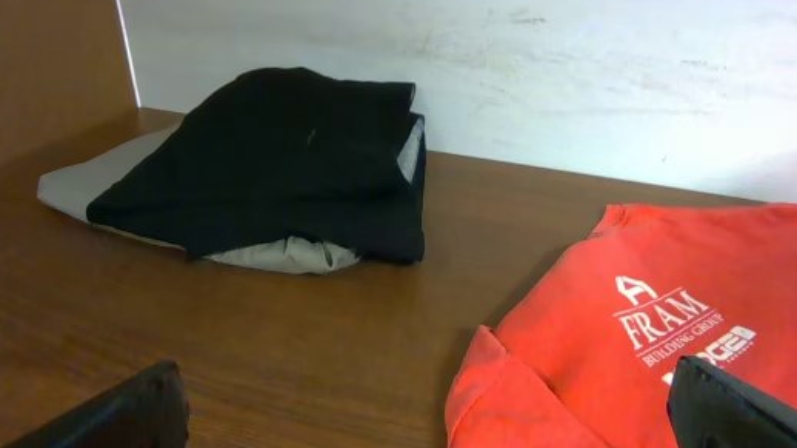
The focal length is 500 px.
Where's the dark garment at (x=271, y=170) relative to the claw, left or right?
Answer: left
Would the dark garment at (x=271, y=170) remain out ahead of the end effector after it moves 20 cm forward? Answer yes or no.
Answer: yes
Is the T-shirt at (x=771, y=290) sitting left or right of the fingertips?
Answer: right
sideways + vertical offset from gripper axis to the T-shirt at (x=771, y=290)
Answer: right: 29.0 cm, down: 17.7 cm
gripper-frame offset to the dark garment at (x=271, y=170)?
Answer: left: 14.6 cm, down: 9.5 cm, forward: 34.9 cm
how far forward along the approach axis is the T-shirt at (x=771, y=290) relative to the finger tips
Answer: 28.1 cm
